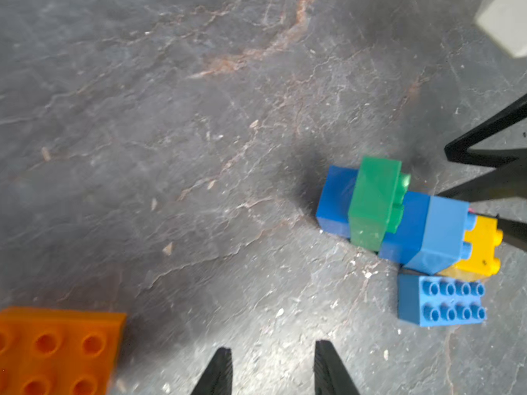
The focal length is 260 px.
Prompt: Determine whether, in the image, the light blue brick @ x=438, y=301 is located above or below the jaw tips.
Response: above

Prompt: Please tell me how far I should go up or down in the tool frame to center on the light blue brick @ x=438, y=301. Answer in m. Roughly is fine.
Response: 0.04 metres down

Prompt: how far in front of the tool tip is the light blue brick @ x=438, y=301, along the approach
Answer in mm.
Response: 74 millimetres

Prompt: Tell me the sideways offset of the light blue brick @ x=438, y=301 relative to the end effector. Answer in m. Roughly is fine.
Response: 0.12 metres right

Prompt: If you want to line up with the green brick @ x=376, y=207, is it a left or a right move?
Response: right

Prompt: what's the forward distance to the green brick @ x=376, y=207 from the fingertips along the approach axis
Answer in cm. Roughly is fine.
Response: 6 centimetres

